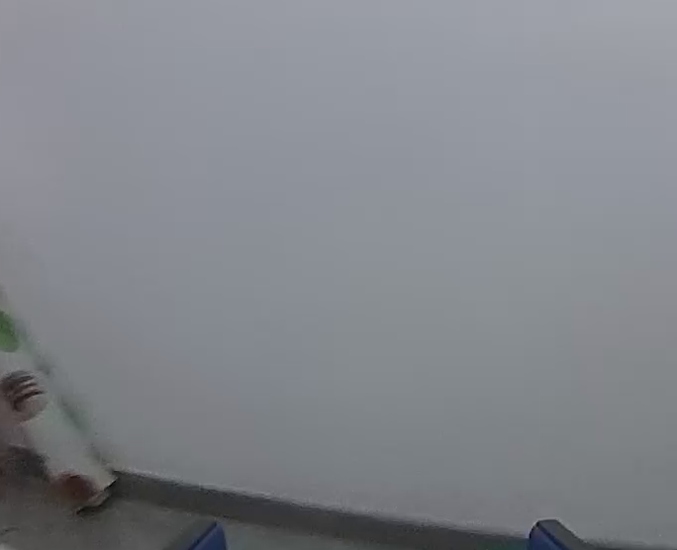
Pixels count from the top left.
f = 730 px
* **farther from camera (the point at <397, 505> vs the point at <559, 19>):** the point at <397, 505>
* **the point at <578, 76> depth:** 3.2 feet
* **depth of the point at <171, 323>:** 4.1 feet
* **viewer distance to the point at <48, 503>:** 4.6 feet
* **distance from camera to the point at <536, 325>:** 3.6 feet
